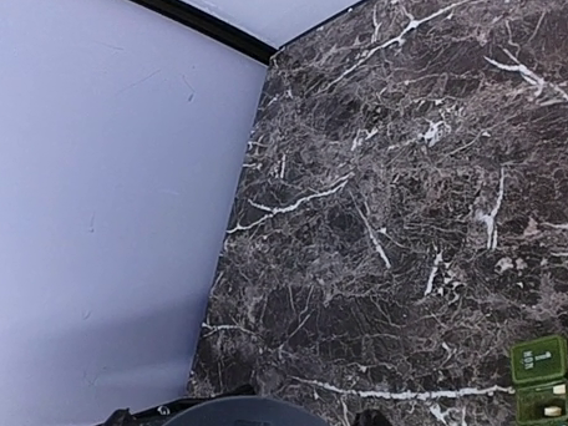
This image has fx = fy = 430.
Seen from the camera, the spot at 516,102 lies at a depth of 335 mm.
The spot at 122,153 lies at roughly 671 mm from the camera.
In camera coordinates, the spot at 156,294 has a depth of 692 mm.
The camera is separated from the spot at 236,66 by 805 mm.
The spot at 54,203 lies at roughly 603 mm from the camera.
